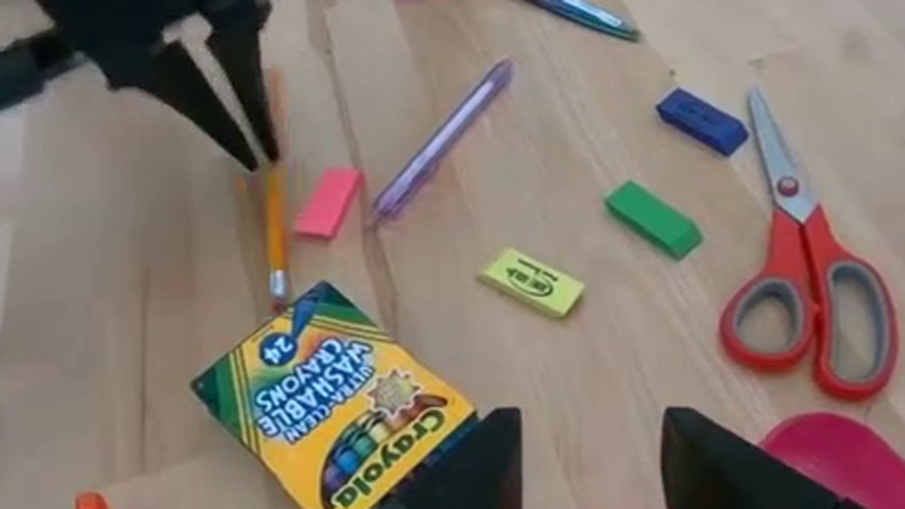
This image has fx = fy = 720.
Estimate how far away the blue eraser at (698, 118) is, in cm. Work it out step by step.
Actual size ≈ 4.9 cm
Edges: (663, 99), (741, 142)
Size in the image = √((741 − 663)² + (142 − 99)²) = 89 px
Distance from the camera = focal length × actual size ÷ size in the image = 720 × 4.9 ÷ 89 = 39.6 cm
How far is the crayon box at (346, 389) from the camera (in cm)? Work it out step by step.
Actual size ≈ 6.8 cm
Edges: (267, 465), (395, 343)
Size in the image = √((395 − 267)² + (465 − 343)²) = 177 px
Distance from the camera = focal length × actual size ÷ size in the image = 720 × 6.8 ÷ 177 = 27.7 cm
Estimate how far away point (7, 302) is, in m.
0.35
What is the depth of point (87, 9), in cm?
28.3
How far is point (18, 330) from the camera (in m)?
0.34
